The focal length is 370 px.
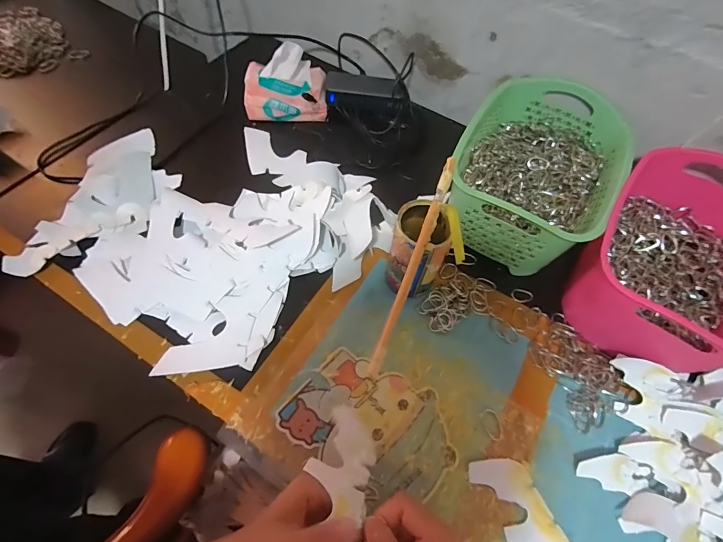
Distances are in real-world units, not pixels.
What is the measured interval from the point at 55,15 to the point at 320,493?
1.14 m

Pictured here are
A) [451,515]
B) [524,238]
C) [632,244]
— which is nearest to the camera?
[451,515]

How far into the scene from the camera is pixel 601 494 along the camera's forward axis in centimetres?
38.1

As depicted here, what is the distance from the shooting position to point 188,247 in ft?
1.54

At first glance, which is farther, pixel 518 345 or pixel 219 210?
pixel 219 210

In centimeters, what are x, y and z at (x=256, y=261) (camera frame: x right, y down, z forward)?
(-13.2, -1.1, 46.4)

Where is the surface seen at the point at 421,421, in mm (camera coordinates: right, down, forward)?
(67, 167, 405)

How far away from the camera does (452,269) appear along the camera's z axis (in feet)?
1.67

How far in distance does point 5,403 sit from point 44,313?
304 millimetres

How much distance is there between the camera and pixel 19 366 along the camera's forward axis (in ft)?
3.71

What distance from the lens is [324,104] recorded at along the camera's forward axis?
0.62 metres

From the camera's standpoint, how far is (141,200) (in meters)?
0.52

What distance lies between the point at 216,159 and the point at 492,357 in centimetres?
49.7

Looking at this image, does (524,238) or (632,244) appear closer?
(524,238)

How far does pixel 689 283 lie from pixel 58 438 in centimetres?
145.7

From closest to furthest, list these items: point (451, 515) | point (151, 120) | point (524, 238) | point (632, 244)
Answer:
1. point (451, 515)
2. point (524, 238)
3. point (632, 244)
4. point (151, 120)

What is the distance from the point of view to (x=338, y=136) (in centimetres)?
60.6

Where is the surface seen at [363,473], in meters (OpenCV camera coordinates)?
(0.002, 0.178, 0.321)

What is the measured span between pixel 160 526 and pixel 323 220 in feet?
1.35

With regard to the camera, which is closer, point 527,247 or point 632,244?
point 527,247

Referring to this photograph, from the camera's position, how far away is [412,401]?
16.31 inches

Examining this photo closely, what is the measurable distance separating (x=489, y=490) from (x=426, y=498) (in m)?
0.07

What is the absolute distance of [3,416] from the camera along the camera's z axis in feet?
3.69
